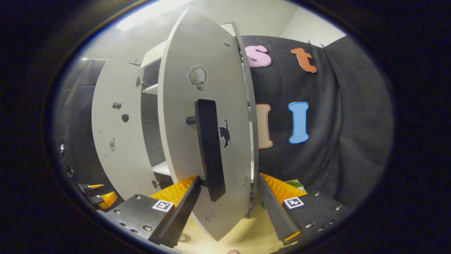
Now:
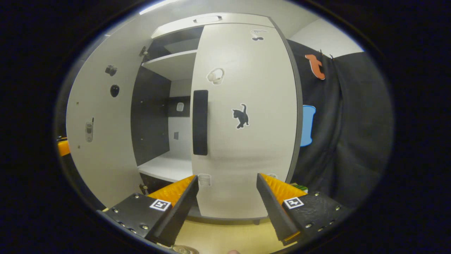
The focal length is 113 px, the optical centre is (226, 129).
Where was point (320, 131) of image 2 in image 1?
[317, 125]
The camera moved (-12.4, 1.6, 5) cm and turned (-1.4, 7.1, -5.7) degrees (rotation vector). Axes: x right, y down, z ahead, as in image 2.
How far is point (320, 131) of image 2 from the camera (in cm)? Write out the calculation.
Same point in image 1: (317, 125)
Lens distortion: too large to triangulate
Depth ≈ 56.2 cm
